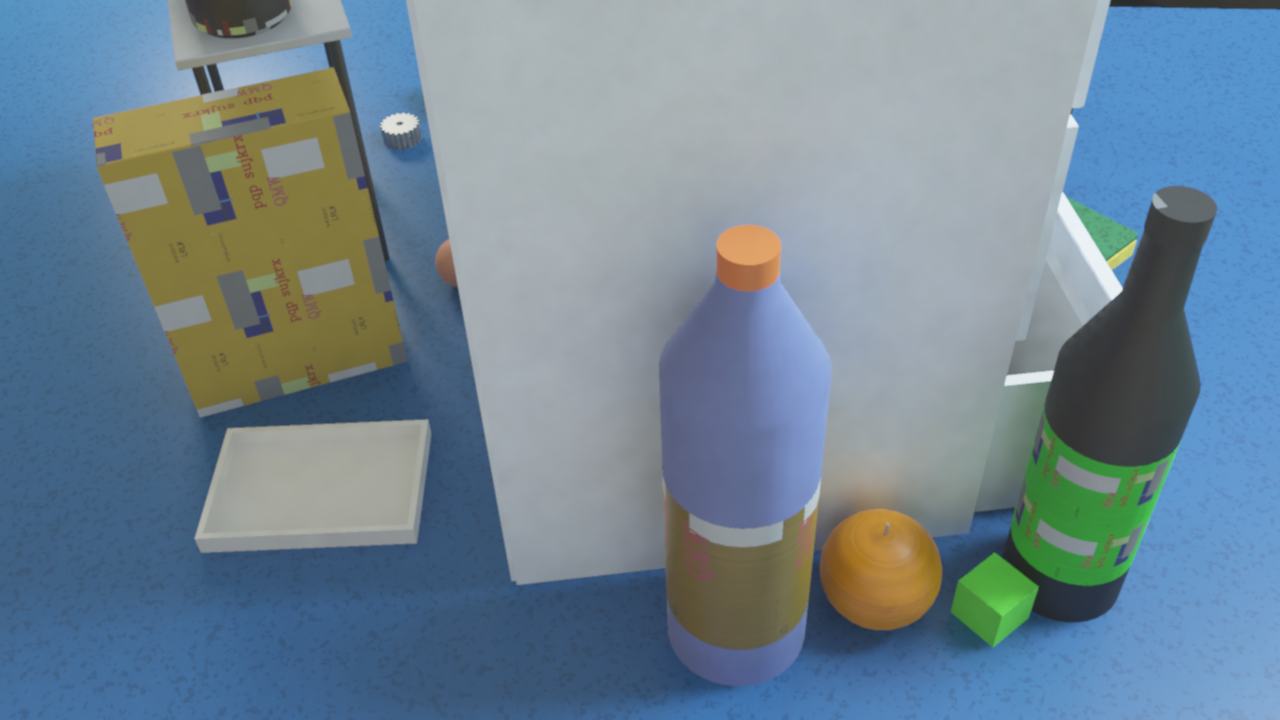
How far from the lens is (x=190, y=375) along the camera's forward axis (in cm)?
90.6

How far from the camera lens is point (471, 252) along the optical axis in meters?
0.62

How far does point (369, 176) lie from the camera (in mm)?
1006

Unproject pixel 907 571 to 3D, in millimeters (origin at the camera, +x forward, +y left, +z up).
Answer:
(733, -161, -127)

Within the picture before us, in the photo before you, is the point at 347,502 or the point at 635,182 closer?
the point at 635,182

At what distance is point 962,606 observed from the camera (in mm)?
771

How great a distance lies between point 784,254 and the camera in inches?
25.29

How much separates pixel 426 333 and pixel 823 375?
0.47 m

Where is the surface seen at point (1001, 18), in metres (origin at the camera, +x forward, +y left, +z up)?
(0.560, -0.166, 0.157)

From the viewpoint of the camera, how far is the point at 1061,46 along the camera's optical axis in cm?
57.4

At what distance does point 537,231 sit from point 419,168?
1.931 ft

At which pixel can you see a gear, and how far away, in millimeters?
(401, 131), 1181 millimeters

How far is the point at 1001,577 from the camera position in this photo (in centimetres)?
76.2

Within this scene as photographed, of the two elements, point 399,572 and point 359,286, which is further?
point 359,286

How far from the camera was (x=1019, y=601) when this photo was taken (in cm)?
74.8

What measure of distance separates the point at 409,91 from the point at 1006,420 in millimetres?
756

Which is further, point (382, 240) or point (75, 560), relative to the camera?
point (382, 240)

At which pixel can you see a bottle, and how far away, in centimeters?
[741, 467], 61.1 centimeters

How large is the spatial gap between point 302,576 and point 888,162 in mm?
480
